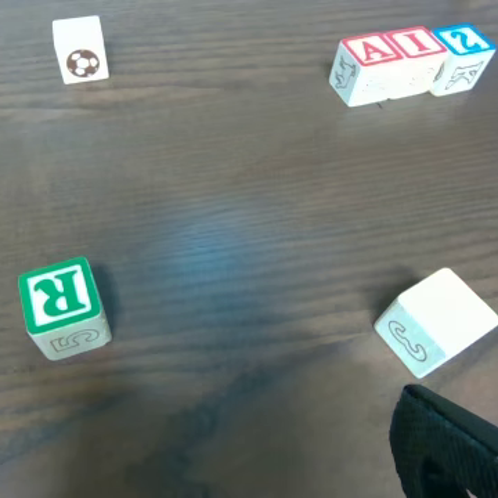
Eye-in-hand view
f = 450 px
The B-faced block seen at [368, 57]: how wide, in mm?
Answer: about 36 millimeters
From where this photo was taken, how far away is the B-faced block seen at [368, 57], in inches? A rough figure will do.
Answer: about 11 inches
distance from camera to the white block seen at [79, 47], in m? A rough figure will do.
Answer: about 0.28 meters
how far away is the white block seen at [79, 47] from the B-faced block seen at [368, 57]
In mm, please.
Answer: about 178 millimeters
